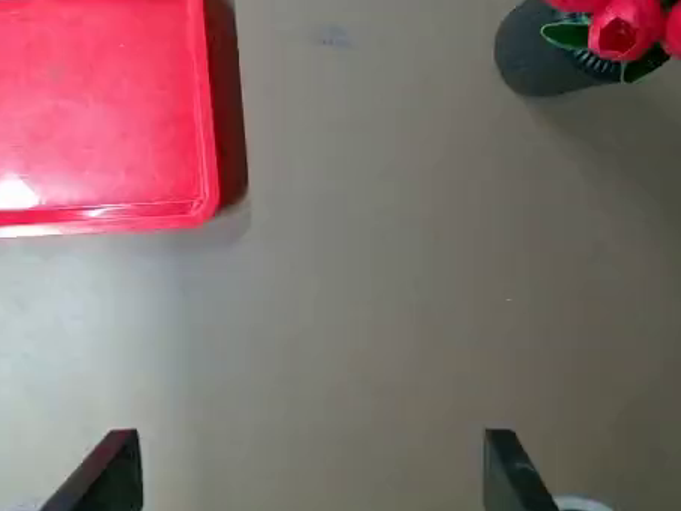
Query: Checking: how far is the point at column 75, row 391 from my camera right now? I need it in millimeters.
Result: 658 mm.
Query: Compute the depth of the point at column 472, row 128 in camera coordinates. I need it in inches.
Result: 22.8 in.
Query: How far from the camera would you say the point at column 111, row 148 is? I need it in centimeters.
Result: 59.8 cm.
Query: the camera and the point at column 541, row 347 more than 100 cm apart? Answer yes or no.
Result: No.
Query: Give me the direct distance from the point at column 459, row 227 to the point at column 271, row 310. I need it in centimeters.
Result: 21.7 cm.
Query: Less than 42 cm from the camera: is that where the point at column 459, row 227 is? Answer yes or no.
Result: No.
